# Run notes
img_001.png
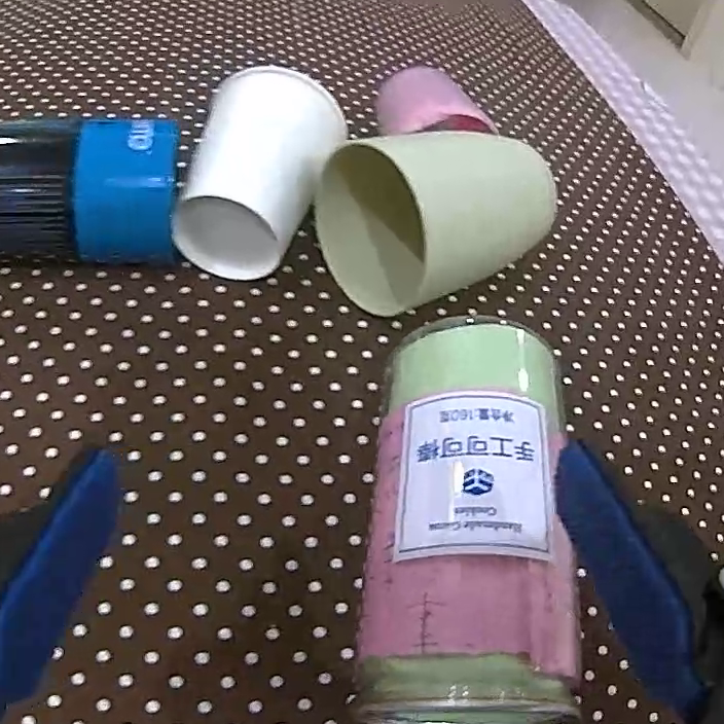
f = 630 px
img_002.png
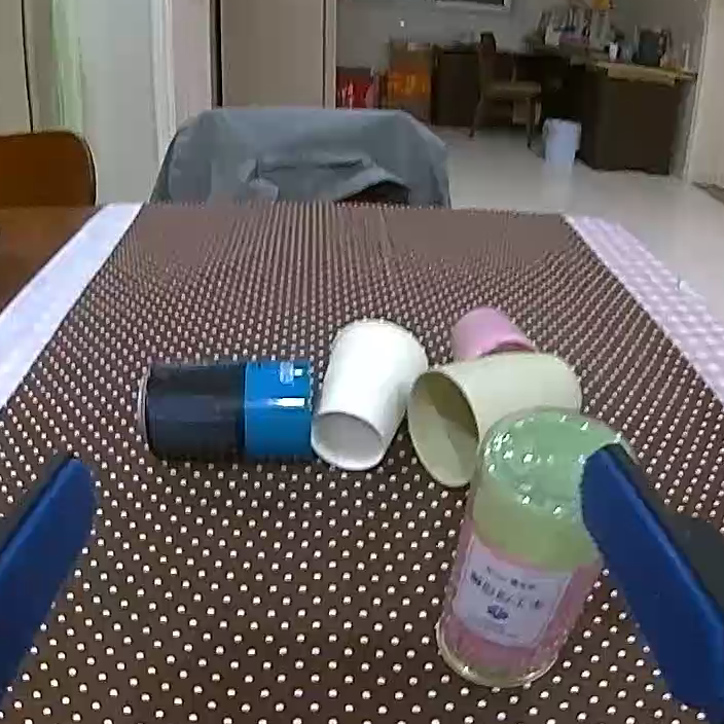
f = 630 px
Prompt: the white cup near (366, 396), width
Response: approx. 6.1 centimetres

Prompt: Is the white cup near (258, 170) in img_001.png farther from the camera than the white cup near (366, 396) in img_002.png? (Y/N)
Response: N

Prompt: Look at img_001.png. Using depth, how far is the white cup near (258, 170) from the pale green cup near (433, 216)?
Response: approx. 7.7 centimetres

